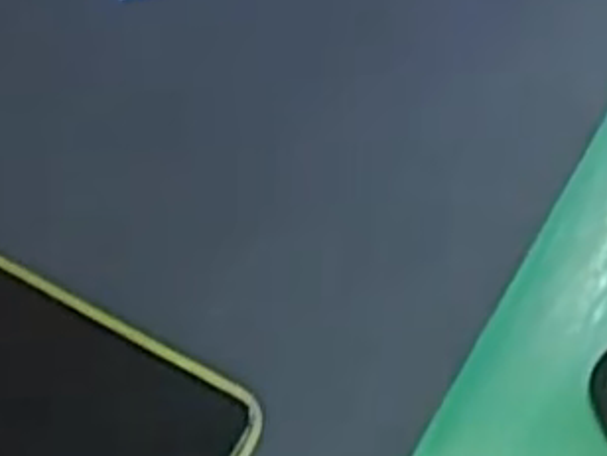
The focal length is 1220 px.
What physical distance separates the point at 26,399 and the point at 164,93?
0.458 ft

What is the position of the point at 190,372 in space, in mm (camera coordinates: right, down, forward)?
(-40, 51, 432)

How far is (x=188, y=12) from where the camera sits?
505mm

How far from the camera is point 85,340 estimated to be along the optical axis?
43.4 centimetres

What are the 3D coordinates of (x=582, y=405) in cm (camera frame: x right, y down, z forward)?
(10.4, 6.6, 45.5)

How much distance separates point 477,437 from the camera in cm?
44.8

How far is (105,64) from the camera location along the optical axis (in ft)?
1.620

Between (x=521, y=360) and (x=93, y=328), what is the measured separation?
6.30 inches

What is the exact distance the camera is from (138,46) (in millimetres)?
497

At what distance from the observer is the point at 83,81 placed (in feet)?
1.609

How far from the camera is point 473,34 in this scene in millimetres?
507

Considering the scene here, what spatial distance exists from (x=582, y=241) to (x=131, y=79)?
191 mm

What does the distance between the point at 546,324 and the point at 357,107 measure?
0.379ft

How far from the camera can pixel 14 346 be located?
1.414 feet

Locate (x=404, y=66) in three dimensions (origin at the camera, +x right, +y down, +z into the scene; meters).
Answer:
(0.041, -0.066, 0.502)

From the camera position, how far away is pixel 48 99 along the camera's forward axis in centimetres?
48.6
